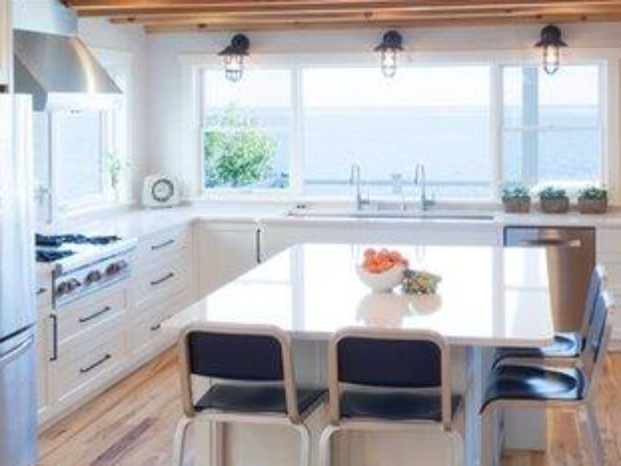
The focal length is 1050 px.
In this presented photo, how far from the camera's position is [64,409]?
5.54m

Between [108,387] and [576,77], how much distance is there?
4.05 m

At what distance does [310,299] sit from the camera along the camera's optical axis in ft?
12.9

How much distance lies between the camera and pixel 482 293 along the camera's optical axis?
13.2 ft

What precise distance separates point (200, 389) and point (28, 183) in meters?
1.25

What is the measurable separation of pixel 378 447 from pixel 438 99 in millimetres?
4604

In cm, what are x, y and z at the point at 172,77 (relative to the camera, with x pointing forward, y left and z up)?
(830, 106, 120)

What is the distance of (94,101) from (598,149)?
11.8 feet

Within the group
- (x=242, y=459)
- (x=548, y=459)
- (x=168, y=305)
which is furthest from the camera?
(x=168, y=305)

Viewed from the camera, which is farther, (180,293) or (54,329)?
(180,293)

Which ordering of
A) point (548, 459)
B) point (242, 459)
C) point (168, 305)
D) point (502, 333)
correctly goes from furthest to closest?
point (168, 305) → point (548, 459) → point (242, 459) → point (502, 333)

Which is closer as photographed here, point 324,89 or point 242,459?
point 242,459

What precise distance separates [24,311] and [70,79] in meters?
1.75

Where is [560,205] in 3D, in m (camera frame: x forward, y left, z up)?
(7.41, -1.78, 0.20)

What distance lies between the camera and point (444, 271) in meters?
4.62

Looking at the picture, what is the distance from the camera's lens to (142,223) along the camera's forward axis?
23.2 feet

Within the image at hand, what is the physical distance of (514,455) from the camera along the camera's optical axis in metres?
4.82

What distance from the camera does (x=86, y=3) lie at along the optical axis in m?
6.42

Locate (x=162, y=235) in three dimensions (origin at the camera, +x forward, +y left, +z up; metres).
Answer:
(6.95, 0.96, -0.02)

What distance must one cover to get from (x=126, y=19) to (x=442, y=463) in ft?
15.1

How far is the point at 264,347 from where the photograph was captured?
10.8ft

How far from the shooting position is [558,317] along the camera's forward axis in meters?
6.97

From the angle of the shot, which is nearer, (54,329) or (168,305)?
(54,329)
